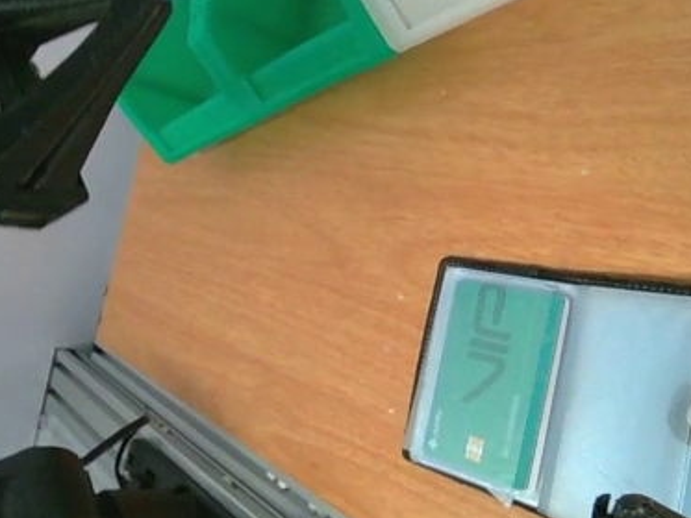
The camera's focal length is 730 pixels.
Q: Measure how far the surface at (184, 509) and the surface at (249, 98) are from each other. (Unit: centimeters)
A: 27.4 centimeters
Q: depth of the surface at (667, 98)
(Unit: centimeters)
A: 31.1 centimeters
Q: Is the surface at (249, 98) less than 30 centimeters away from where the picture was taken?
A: no
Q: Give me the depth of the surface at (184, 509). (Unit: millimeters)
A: 473 millimeters
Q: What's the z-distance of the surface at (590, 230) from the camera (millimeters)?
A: 326 millimeters
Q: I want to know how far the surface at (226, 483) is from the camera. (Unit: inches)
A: 19.0 inches
